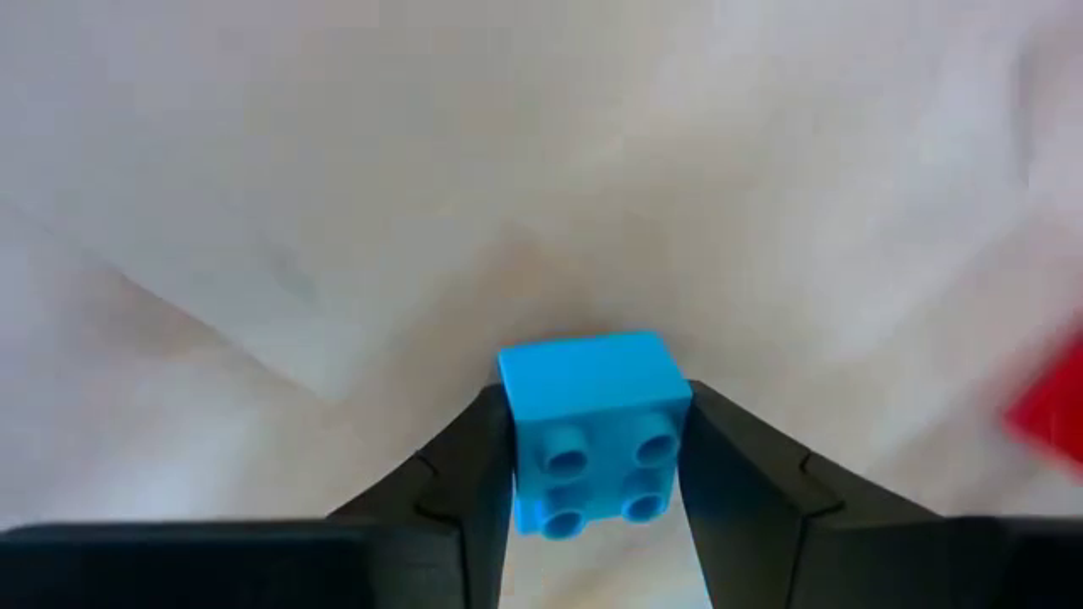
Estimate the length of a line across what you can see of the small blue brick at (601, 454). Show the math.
Physical size: about 3.5 cm
Edges: (590, 339), (608, 518)
Apparent size = sqrt((608 - 590)^2 + (518 - 339)^2) = 180 px
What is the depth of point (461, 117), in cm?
8.5
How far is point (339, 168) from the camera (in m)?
0.08
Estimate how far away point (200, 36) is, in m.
0.07
